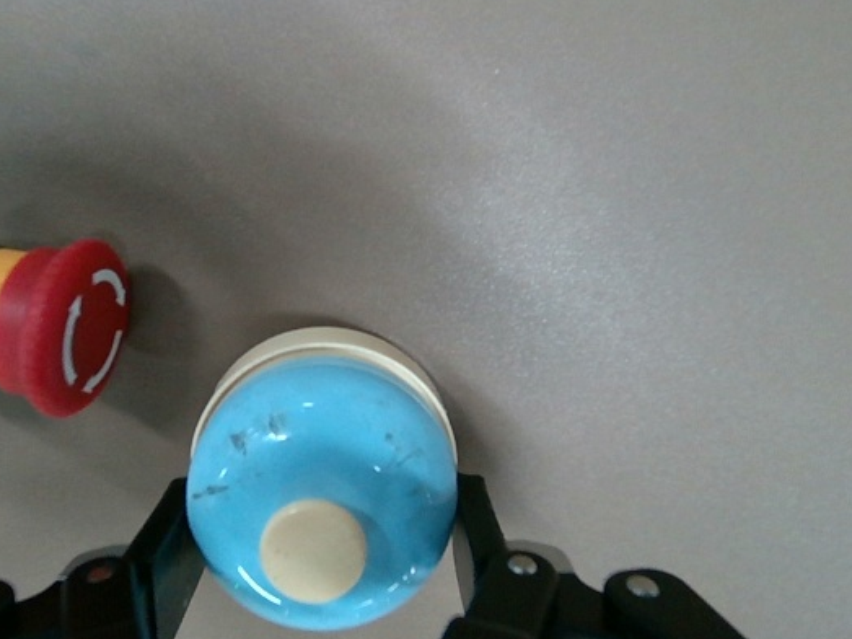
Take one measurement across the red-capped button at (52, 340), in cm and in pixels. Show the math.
Real size ≈ 3.5 cm
Endpoints: (30, 400), (89, 240)
Size in the image = √((89 - 30)² + (400 - 240)²) = 171 px
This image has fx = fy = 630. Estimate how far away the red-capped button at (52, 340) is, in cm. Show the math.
Depth = focal length · real size / size in the image = 630 · 3.5 / 171 = 12.9 cm
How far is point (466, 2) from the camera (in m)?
0.147
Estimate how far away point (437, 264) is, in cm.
15.5
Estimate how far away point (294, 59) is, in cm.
14.8
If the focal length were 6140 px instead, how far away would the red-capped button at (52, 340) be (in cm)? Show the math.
Depth = focal length · real size / size in the image = 6140 · 3.5 / 171 = 125.7 cm
